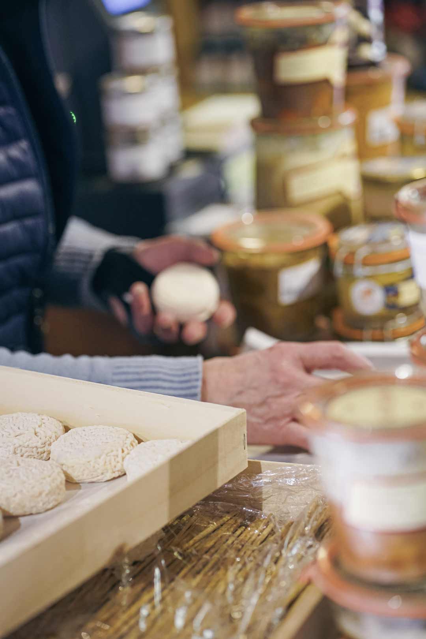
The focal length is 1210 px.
Q: Teleop here, how wide is the jar filled with yellow contents located at [276, 271] so I can set the jaws? Roughly is fine. Reply in plain English.
A: roughly 0.12 m
Q: From where this photo was taken, how far away is the orange jar lid located at [273, 232]? Roughly is fine. Reply in plain English.
A: About 1.14 m from the camera.
Q: How long would a straight line from the wrinkled white rind cheese located at [92, 453] to the jar filled with yellow contents located at [276, 271] be? Roughly is fine. Reply in plain English.
A: It comes to 0.36 m.
